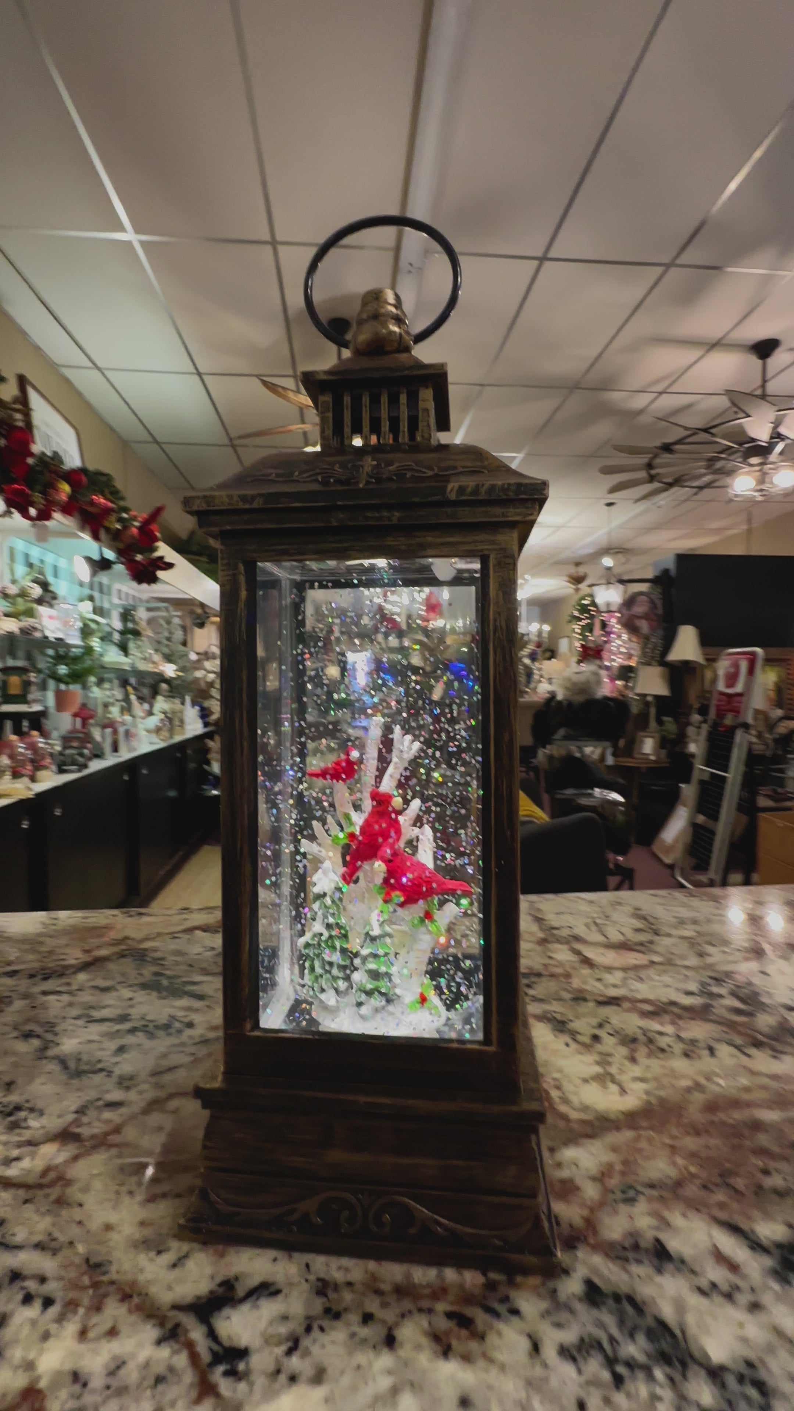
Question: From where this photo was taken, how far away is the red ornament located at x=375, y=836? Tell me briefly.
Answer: The depth of the red ornament located at x=375, y=836 is 20.5 cm.

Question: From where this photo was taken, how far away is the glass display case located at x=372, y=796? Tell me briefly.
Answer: The depth of the glass display case located at x=372, y=796 is 20.8 cm.

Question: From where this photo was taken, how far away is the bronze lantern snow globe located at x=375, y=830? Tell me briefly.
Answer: The depth of the bronze lantern snow globe located at x=375, y=830 is 20.6 cm.

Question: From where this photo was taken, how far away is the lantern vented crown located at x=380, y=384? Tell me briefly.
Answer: The depth of the lantern vented crown located at x=380, y=384 is 21.1 cm.

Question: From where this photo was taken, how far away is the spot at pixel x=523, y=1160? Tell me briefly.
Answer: The depth of the spot at pixel x=523, y=1160 is 19.1 cm.

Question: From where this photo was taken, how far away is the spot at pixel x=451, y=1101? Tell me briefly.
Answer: The depth of the spot at pixel x=451, y=1101 is 19.4 cm.

